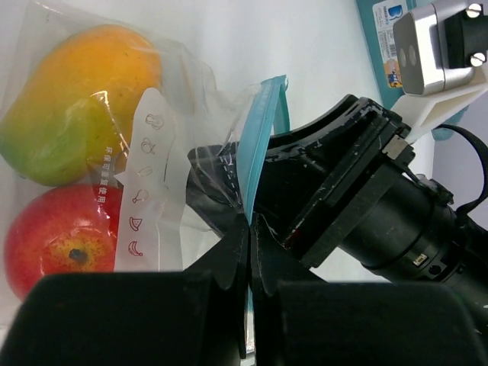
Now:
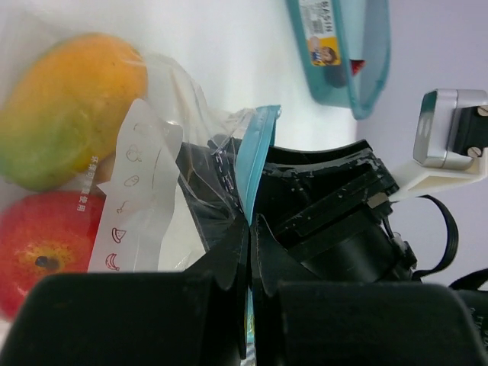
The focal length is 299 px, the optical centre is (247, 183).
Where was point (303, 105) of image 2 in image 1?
hidden
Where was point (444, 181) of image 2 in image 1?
moved
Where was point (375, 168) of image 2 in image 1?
moved
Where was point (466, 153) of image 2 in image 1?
moved
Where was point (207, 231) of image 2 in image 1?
moved
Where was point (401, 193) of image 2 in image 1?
moved
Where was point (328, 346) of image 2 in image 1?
on the gripper
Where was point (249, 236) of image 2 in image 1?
on the gripper
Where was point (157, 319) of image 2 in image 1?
on the gripper
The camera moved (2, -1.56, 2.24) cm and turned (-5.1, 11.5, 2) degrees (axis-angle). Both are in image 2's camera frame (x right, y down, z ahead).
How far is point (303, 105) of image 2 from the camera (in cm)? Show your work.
Match in image 1: hidden, so can't triangulate
Depth ~ 49.8 cm
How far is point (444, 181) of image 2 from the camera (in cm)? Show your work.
Match in image 1: it moved, so can't triangulate
Depth ~ 15.2 cm
